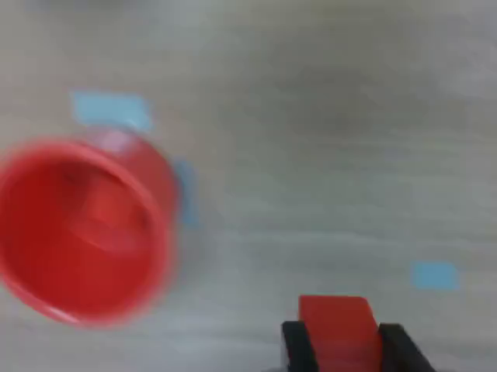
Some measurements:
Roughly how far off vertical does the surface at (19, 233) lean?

5 deg.

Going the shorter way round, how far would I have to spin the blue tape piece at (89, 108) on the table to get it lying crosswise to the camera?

6 deg.

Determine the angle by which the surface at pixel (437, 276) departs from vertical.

90 deg.

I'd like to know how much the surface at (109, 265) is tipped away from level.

89 deg.

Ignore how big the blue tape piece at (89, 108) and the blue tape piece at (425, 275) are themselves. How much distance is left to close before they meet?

18.6 centimetres.

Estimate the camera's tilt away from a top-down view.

19 deg.

